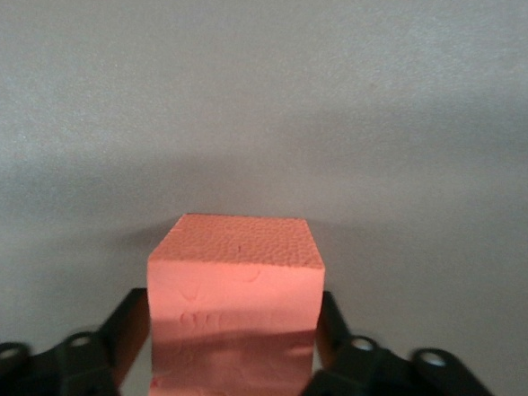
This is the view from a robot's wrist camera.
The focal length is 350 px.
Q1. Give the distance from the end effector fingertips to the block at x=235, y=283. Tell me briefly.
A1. Measured at the fingertips, my distance to the block at x=235, y=283 is 58 millimeters.

